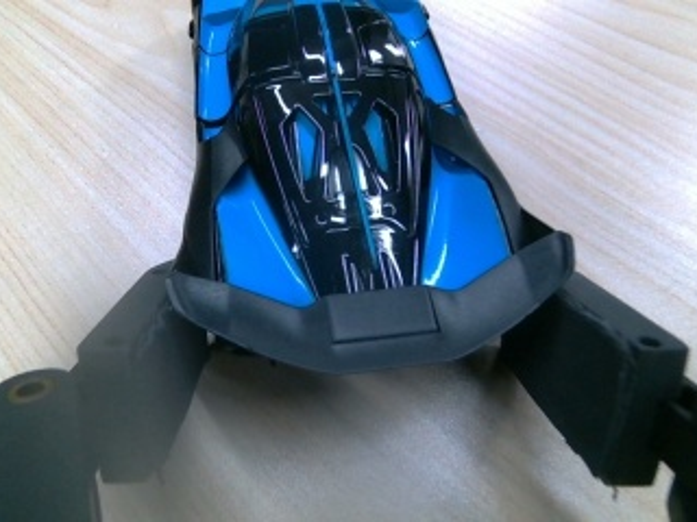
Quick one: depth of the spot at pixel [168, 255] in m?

0.113 metres

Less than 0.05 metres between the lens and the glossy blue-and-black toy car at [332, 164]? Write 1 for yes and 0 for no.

0

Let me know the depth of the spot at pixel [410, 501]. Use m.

0.089 metres

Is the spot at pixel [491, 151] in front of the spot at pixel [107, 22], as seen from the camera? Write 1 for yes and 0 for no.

1

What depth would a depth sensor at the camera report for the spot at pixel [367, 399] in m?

0.098 metres

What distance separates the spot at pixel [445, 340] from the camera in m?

0.066 metres

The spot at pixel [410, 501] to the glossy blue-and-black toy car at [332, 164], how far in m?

0.064 metres

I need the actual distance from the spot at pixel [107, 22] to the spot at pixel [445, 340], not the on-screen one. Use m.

0.165 metres

